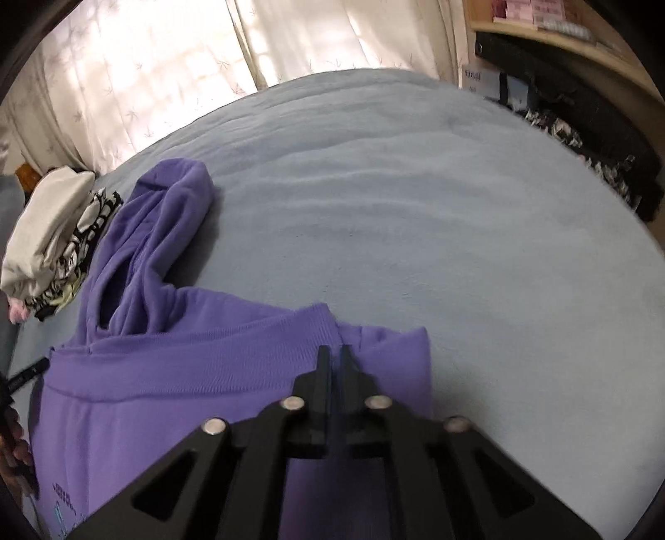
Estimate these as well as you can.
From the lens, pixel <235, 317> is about 167 millimeters away.
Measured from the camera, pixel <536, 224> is 178 millimeters away.
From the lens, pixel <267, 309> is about 169 millimeters away.
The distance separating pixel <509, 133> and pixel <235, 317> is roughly 458 millimeters.
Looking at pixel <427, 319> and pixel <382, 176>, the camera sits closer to pixel <427, 319>.
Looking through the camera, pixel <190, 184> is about 221 millimeters away.
